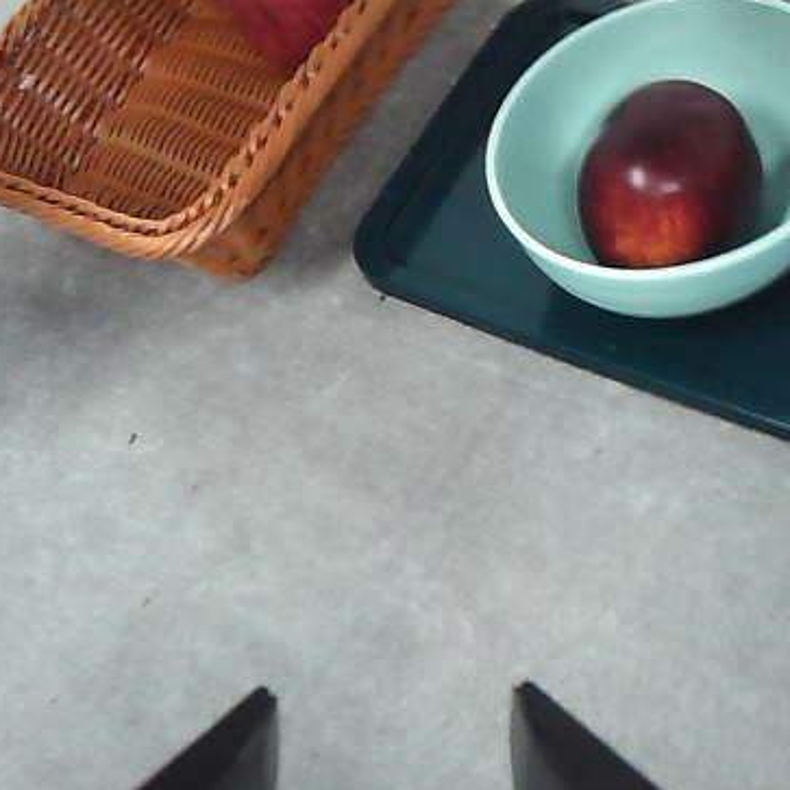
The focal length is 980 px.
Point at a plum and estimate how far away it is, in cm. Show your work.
Location: (671, 175)
Endpoints: (582, 175), (760, 175)
Apparent size = 760 − 582 = 178 px
Real size ≈ 5.8 cm
Depth = focal length × real size ÷ apparent size = 980 × 5.8 ÷ 178 = 31.9 cm
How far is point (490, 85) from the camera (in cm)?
43.5
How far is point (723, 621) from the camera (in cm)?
30.6
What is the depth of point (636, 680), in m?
0.307
